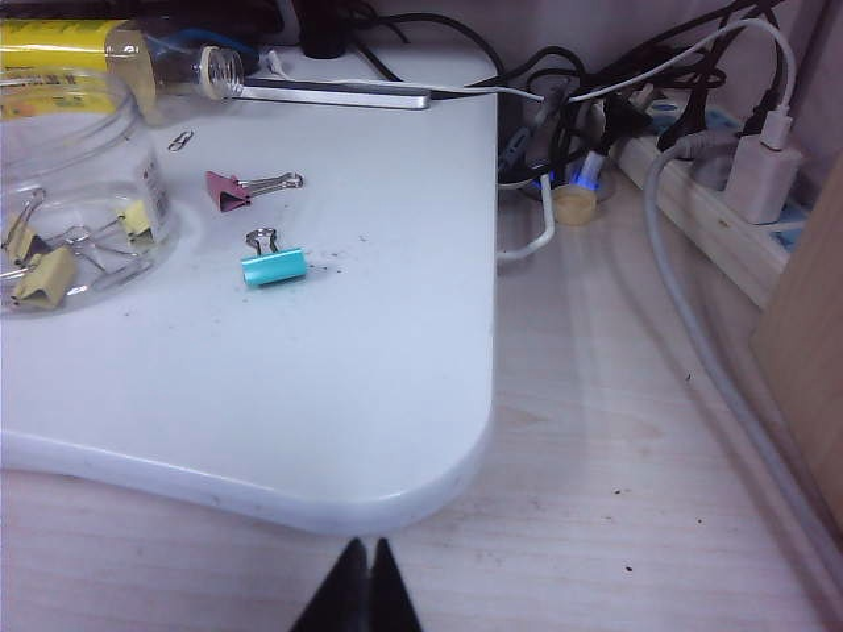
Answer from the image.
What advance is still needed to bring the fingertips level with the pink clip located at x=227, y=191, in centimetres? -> Around 23.3 centimetres.
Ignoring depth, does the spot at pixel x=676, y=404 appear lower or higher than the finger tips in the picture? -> Higher.
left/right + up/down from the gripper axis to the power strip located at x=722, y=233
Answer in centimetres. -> Right 18.0 centimetres / down 6.6 centimetres.
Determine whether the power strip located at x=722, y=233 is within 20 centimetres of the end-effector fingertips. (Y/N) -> N.
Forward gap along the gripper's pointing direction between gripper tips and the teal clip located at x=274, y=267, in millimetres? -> Around 164 millimetres.
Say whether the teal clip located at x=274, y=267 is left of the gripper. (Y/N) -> Y.
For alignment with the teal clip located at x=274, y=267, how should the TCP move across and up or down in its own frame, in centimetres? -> Left 6.0 centimetres / down 3.5 centimetres.
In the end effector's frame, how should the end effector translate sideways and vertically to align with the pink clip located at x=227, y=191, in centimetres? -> Left 10.0 centimetres / down 2.6 centimetres.
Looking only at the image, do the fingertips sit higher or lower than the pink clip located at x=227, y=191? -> Lower.
